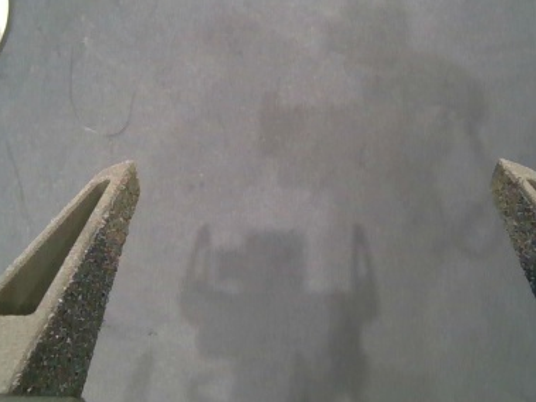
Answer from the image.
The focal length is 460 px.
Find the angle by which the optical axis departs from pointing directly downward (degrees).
3 deg
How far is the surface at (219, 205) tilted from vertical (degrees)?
90 deg
